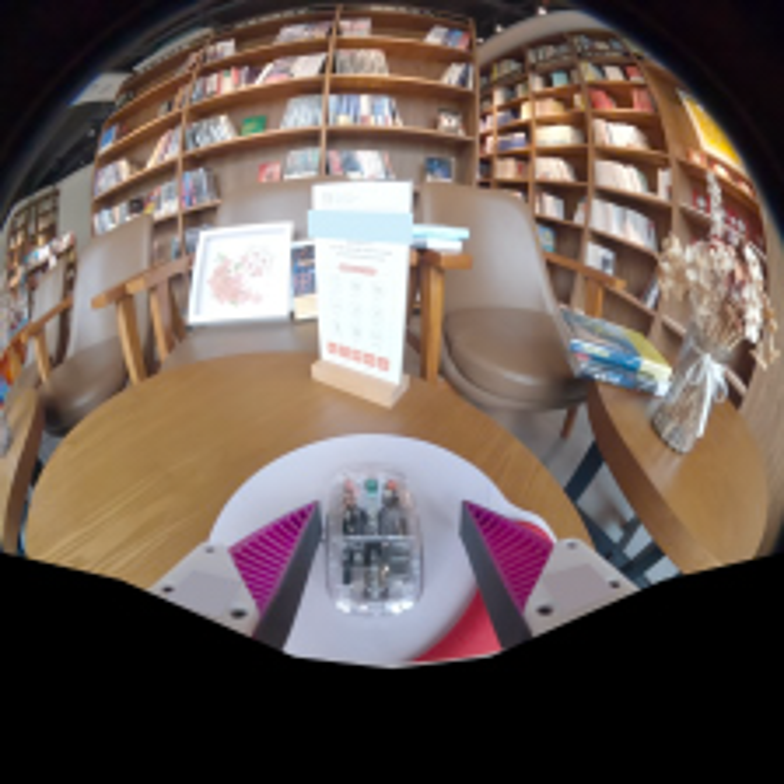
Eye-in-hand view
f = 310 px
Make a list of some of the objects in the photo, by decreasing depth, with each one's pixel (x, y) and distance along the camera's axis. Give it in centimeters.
- book: [547, 239]; 246.0 cm
- book: [435, 169]; 151.2 cm
- book: [271, 169]; 142.1 cm
- brown leather chair: [505, 334]; 76.3 cm
- book: [302, 253]; 76.2 cm
- white framed picture: [239, 274]; 73.1 cm
- book: [607, 341]; 41.4 cm
- book: [586, 365]; 39.1 cm
- white sign with wooden base: [362, 232]; 25.1 cm
- white round plate: [439, 481]; 24.1 cm
- red object: [474, 635]; 12.5 cm

